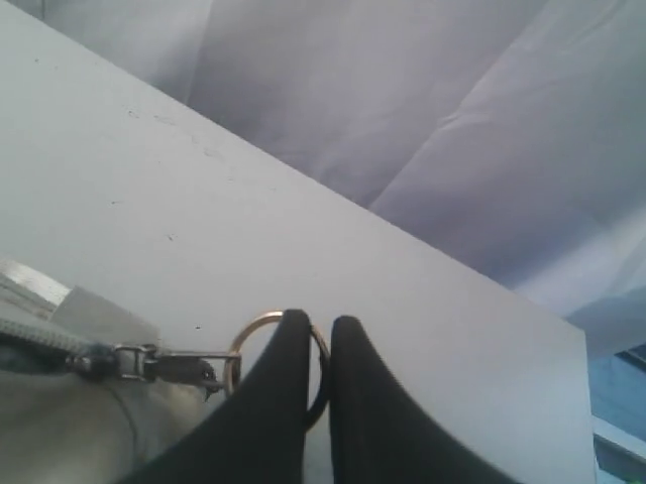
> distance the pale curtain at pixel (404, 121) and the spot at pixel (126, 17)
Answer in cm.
About 27.1cm apart.
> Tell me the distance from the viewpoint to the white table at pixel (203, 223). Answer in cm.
That's 41.3cm.
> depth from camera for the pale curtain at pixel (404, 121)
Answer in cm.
About 46.1cm.
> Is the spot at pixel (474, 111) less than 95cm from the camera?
yes
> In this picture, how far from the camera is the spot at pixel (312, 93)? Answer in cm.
Approximately 46.3cm.
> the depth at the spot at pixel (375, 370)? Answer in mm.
Approximately 91mm.
